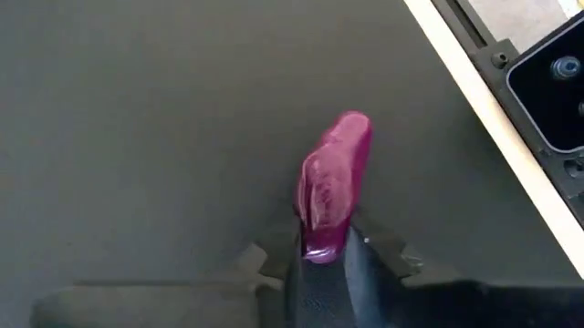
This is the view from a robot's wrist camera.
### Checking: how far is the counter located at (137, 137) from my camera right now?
It's roughly 4.5 inches from the lens.

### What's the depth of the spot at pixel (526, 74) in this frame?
Roughly 4.5 inches.

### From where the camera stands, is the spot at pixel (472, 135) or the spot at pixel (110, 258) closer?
The spot at pixel (110, 258), by the look of it.

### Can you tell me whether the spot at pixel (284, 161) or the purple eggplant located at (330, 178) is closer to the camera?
The closer one is the purple eggplant located at (330, 178).

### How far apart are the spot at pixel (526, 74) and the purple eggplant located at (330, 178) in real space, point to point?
3.6 inches or so.

